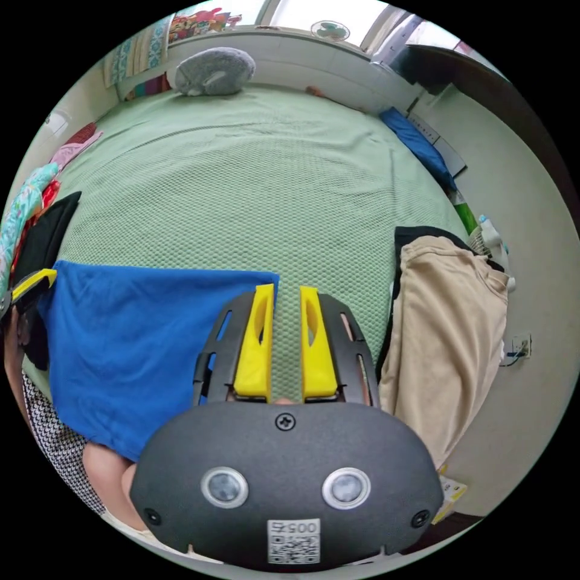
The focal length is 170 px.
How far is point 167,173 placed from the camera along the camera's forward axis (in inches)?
8.31

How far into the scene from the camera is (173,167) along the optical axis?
217mm

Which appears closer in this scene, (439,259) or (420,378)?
(420,378)

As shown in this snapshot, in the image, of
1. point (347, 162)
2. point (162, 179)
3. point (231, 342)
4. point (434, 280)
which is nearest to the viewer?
point (231, 342)

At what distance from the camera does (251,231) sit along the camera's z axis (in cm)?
21.3

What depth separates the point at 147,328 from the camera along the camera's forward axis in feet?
0.502

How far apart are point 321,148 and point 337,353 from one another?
44.3 cm

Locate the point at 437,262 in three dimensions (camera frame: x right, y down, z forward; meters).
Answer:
(0.166, -0.035, 0.148)

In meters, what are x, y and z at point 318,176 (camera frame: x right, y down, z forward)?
(0.050, -0.222, 0.273)

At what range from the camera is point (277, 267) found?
20.5 centimetres

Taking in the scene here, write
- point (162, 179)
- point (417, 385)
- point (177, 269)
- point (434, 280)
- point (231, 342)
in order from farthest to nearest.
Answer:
1. point (162, 179)
2. point (177, 269)
3. point (434, 280)
4. point (417, 385)
5. point (231, 342)

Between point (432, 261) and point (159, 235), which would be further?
point (159, 235)

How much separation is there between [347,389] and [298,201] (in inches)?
10.22

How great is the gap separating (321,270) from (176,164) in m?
0.340

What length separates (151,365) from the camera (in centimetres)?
14.3

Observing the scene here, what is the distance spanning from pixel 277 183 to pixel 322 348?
273 mm

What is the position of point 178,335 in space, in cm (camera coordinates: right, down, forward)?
(-12.5, 4.6, 15.7)

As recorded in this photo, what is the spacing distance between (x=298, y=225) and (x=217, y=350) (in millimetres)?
204

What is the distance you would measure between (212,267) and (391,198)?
15.44 inches

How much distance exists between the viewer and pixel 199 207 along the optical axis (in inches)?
8.29

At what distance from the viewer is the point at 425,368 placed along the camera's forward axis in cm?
12.4

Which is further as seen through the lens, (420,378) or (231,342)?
(420,378)

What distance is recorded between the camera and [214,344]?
0.243 ft
